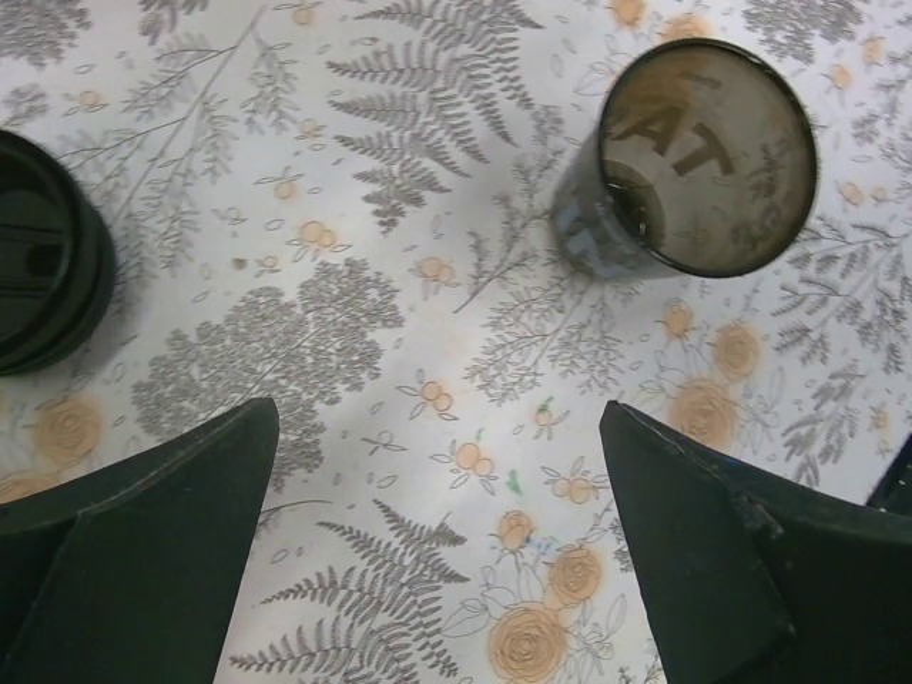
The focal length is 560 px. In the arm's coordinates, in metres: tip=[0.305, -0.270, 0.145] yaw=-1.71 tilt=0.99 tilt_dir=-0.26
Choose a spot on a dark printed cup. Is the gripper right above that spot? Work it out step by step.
Dark printed cup: at (691, 181)
Where the gripper would land: (398, 409)
Gap right in the picture ≈ 0.137 m
Gap up in the picture ≈ 0.110 m
Picture right, in the arm's axes = (cos(yaw), sin(yaw)) = (cos(-1.71), sin(-1.71)) = (-0.139, -0.990)
Picture up, in the arm's axes = (-sin(yaw), cos(yaw)) = (0.990, -0.139)
Move = gap right × picture right + gap up × picture up = 0.137 × (-0.139, -0.990) + 0.110 × (0.990, -0.139) = (0.090, -0.151) m
New position = tip + move = (0.305, -0.270) + (0.090, -0.151) = (0.395, -0.421) m
Distance to move = √(0.090² + (-0.151)²) = 0.176 m
Lined up (within 0.02 m)? 0.176 ≥ 0.02, so no
